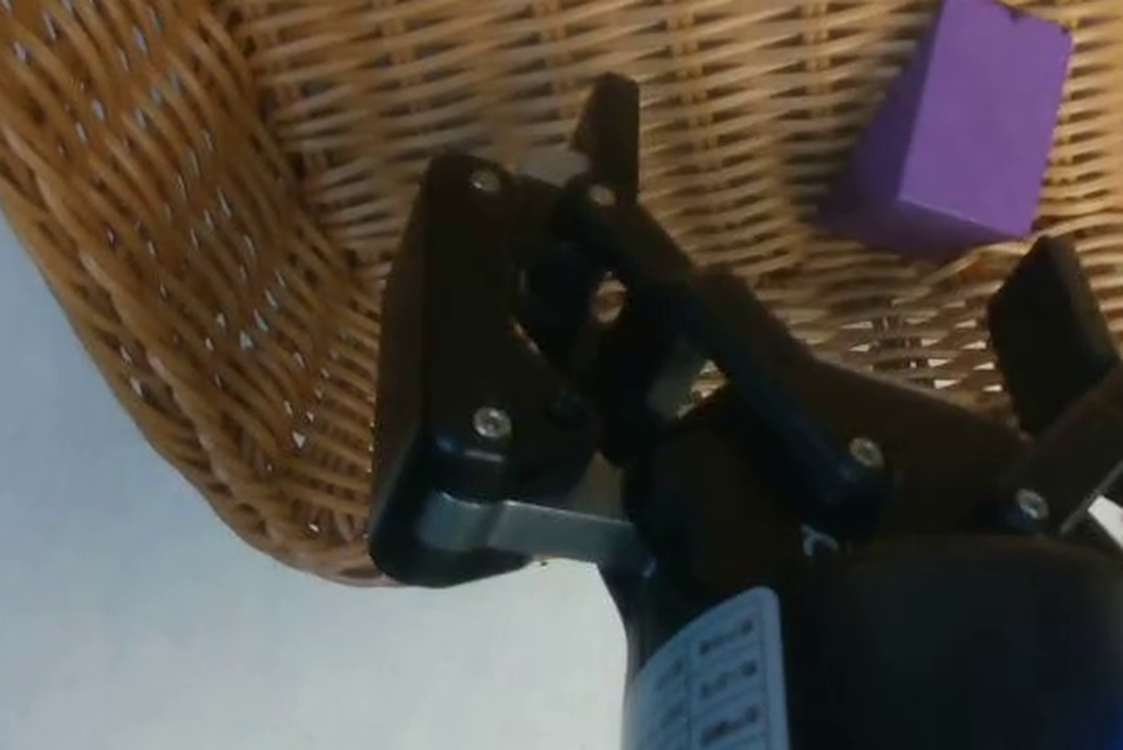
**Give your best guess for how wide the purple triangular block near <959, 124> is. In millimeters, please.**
around 35 millimeters

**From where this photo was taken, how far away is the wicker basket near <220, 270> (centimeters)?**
around 25.1 centimeters

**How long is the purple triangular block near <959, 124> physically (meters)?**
around 0.055 meters

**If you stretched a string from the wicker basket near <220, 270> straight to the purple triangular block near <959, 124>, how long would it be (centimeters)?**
around 14.8 centimeters

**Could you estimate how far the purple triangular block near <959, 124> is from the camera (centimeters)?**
around 24.9 centimeters

